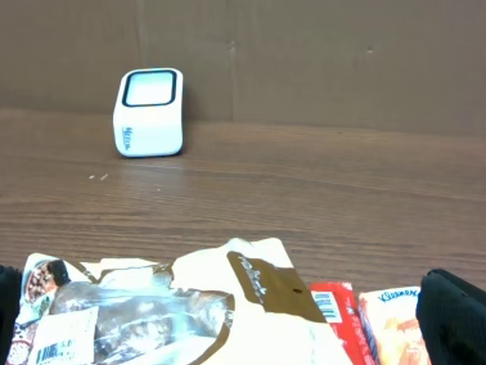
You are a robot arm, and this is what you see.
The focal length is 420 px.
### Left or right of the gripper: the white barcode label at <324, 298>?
Right

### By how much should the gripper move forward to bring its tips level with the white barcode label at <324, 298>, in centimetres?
Approximately 17cm

